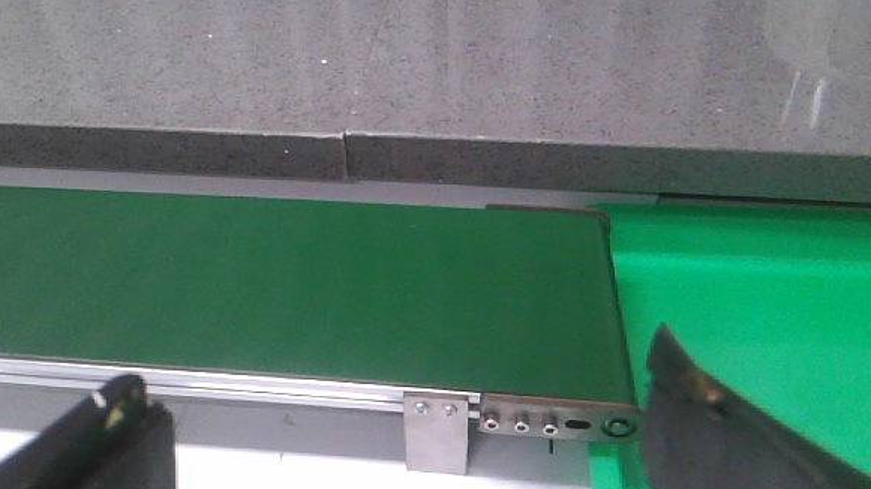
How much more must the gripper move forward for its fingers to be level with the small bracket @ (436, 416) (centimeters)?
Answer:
Around 22.5cm
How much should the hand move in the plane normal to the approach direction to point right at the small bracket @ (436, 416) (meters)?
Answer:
0.022m right and 0.160m down
